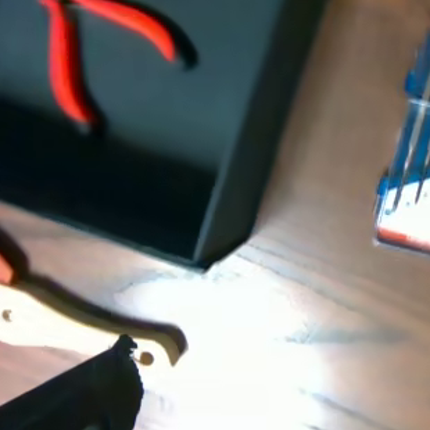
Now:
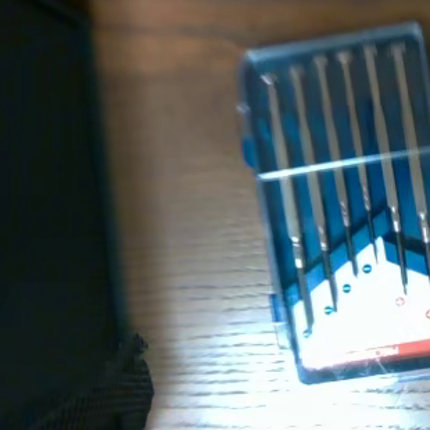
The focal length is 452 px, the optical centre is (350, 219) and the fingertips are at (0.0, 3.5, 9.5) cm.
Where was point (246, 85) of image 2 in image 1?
[427, 42]
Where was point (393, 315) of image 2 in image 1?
out of view
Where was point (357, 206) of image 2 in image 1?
out of view
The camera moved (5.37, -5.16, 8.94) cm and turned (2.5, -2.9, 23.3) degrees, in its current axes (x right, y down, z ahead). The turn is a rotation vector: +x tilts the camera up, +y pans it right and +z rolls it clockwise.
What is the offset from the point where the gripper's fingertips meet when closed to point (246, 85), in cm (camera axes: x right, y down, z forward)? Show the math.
In image 1: (427, 42)
Lens distortion: small
With the camera's turn undone = (427, 42) rotated by (-2.5, 2.9, -23.3) degrees = (377, 43)
Parallax in x = 377 - 246 = 131 px
Pixels from centre = 377 - 350 = 27 px
Depth = (focal length * move right - pixels from centre * move ahead) / parallax = (452 * 5.37 - 27 * 8.94) / 131 = (2427.24 - 241.38) / 131 = 2185.86 / 131 = 16.7 cm
Right of the camera = (x - centre x) * depth / focal length = (246 - 350) * 16.7 / 452 = -3.8 cm
Down from the camera = (y - centre y) * depth / focal length = (85 - 219) * 16.7 / 452 = -5.0 cm
Offset = (right, down, depth) - fingertips = (-3.8, -5.0, 16.7) - (0.0, 3.5, 9.5) = (-3.8, -8.5, 7.2) cm
If I closed now, would that point be between the fingertips? no
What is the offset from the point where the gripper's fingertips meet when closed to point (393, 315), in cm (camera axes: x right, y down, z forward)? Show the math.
In image 1: out of view, so can't triangulate
Estimated depth ≈ 18.3 cm
Right of the camera = (x - centre x) * depth / focal length = (393 - 350) * 18.3 / 452 = 1.7 cm
Down from the camera = (y - centre y) * depth / focal length = (315 - 219) * 18.3 / 452 = 3.9 cm
Offset = (right, down, depth) - fingertips = (1.7, 3.9, 18.3) - (0.0, 3.5, 9.5) = (1.7, 0.4, 8.8) cm
If I closed now, would that point be between the fingertips? no
